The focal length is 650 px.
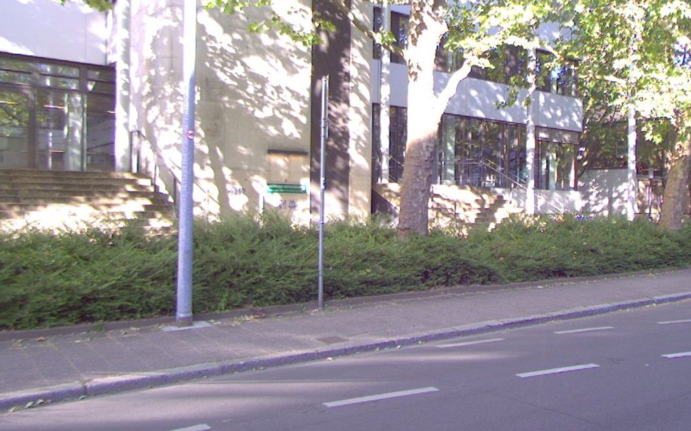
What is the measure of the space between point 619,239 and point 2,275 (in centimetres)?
1240

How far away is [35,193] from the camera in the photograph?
14718 mm

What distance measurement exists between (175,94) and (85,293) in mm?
9885

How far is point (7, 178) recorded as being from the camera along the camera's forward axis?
1502cm

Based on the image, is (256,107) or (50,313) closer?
(50,313)

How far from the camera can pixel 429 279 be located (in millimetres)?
10758

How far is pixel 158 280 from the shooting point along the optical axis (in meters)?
8.67

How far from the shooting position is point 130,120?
59.6 ft

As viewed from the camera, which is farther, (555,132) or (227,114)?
(555,132)

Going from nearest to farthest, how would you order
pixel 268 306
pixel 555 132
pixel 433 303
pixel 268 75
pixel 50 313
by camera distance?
1. pixel 50 313
2. pixel 268 306
3. pixel 433 303
4. pixel 268 75
5. pixel 555 132

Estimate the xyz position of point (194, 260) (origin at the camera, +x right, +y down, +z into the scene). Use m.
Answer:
(-2.08, 0.61, 9.37)

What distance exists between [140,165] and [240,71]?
350cm

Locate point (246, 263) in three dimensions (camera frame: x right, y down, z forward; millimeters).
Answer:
(-1373, 650, 9378)

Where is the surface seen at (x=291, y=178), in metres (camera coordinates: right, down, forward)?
(-1.45, -1.00, 18.41)

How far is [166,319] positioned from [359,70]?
12896 millimetres

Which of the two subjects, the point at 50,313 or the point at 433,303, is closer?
the point at 50,313

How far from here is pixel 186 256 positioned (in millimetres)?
8182

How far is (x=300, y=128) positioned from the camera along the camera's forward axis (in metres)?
18.5

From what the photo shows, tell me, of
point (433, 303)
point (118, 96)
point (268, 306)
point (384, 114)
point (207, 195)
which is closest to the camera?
point (268, 306)

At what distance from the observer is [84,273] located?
814cm

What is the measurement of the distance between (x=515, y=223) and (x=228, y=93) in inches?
320

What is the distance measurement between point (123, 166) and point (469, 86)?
16.9 metres

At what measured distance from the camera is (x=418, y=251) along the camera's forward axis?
426 inches
